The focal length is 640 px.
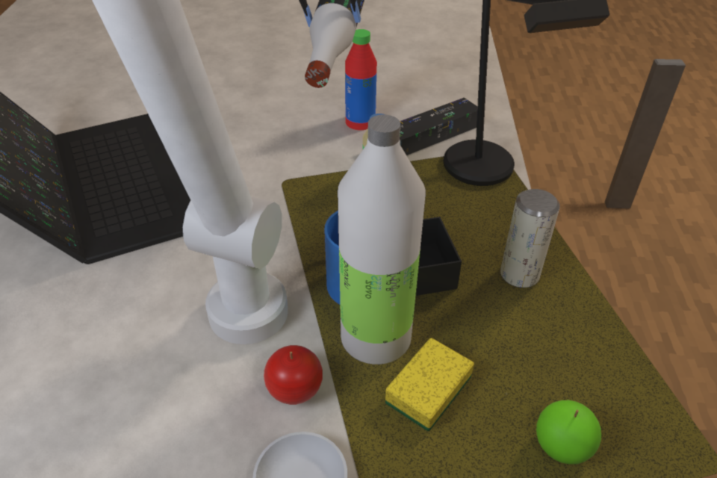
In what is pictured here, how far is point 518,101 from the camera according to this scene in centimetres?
272.4

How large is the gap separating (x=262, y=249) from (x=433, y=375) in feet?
0.785

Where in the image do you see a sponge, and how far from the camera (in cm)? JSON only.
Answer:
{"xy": [429, 384], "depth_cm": 71.5}

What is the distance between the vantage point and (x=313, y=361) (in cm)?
70.9

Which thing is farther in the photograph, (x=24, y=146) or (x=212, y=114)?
(x=24, y=146)

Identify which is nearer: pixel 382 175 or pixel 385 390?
pixel 382 175

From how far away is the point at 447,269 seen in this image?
32.61 inches

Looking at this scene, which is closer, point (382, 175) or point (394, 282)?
point (382, 175)

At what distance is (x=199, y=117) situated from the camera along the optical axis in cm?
54.7

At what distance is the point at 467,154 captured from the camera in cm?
105.7

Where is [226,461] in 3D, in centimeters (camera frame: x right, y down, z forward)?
(-14.0, 23.6, 67.8)

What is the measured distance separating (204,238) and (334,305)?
216 mm

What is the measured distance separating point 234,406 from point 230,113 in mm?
628

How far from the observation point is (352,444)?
0.692 meters

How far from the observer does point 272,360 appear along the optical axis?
0.706 metres

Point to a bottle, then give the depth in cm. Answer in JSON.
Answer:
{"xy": [379, 246], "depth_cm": 63.6}

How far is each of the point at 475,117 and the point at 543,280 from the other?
1.234 ft

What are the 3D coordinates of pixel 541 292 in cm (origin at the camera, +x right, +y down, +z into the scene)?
(24.5, 7.2, 85.6)

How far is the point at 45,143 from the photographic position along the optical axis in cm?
103.9
